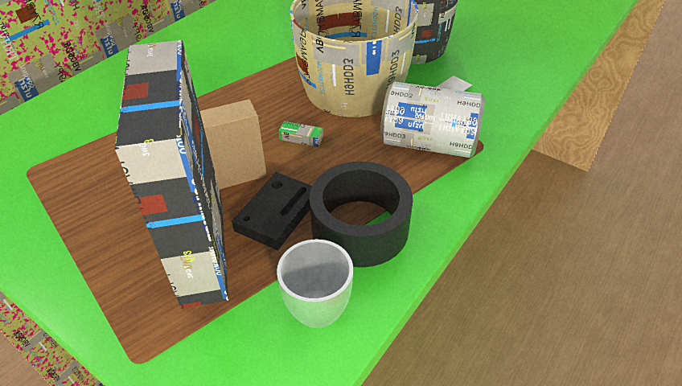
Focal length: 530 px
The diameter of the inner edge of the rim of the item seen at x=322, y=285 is 5.8 centimetres.
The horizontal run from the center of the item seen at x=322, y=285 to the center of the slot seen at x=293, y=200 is 12.3 centimetres.
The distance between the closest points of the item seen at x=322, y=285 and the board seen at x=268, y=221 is 5.0 centimetres.
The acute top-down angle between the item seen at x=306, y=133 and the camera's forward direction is 73 degrees.
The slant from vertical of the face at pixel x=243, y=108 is 90 degrees.
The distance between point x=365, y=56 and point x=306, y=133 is 11.4 centimetres.
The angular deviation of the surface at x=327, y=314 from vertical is 6 degrees.
